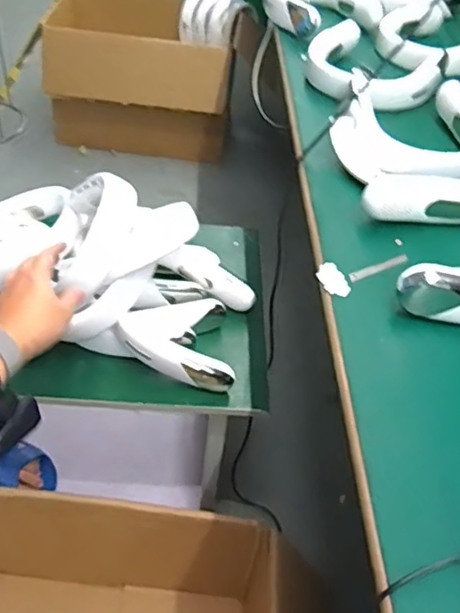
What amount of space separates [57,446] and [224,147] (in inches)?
58.86

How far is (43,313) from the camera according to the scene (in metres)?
0.58

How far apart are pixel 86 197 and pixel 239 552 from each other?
604mm

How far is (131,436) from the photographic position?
1.20 m

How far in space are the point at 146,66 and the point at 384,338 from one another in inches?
64.89

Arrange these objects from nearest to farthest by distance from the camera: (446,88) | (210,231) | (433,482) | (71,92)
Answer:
(433,482)
(446,88)
(210,231)
(71,92)

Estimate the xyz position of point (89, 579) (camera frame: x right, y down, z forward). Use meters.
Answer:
(-0.260, 0.505, 1.094)

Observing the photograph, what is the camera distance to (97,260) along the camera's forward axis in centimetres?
70.9

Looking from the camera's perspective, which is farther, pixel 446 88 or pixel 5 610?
pixel 5 610

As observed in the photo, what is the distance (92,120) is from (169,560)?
1.59m

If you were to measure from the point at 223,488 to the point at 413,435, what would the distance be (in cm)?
78.3

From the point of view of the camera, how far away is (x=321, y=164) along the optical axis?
758mm

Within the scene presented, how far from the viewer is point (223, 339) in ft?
2.87

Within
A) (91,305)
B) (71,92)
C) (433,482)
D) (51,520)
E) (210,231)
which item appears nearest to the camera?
(433,482)

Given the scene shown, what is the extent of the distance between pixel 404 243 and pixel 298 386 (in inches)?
21.47

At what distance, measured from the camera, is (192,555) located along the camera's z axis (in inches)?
39.69

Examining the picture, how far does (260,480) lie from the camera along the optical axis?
1.18m

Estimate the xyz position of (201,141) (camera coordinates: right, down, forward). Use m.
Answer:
(-0.107, -0.622, 2.194)

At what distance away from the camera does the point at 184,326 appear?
84.1 cm

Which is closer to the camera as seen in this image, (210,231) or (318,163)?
(318,163)

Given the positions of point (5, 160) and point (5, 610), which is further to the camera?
point (5, 160)

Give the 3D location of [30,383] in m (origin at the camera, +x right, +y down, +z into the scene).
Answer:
(-0.272, 0.106, 0.802)

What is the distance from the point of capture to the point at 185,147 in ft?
7.22
